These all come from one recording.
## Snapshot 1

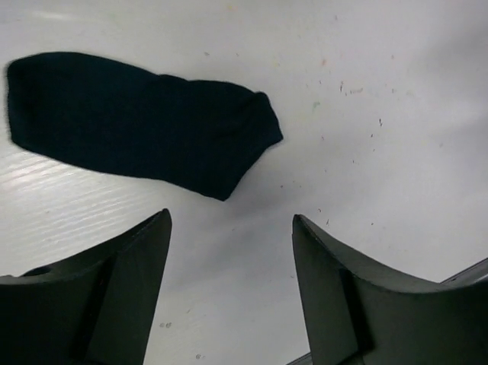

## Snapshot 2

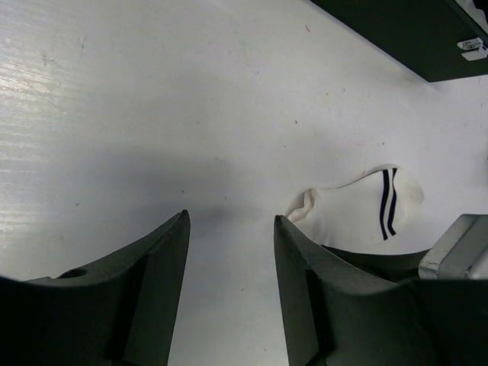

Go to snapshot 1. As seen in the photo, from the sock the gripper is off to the right.
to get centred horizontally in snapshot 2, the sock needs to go left.
